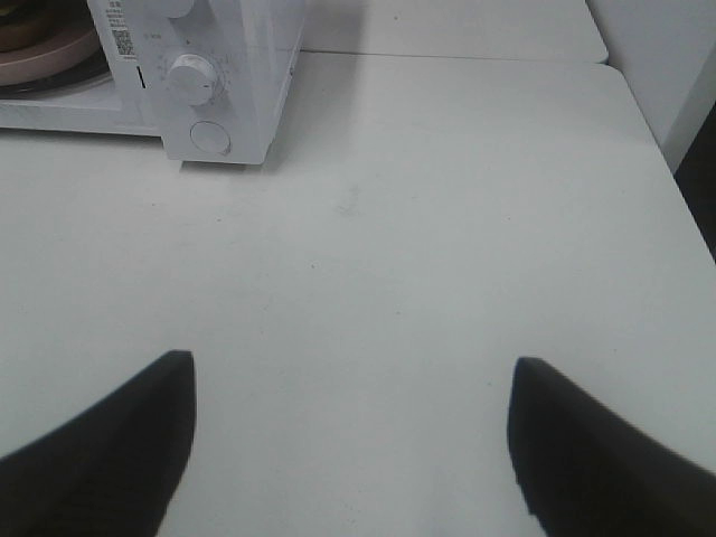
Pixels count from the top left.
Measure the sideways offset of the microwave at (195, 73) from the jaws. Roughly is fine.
left by 0.12 m
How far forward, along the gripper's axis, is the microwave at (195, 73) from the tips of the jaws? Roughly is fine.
about 0.36 m
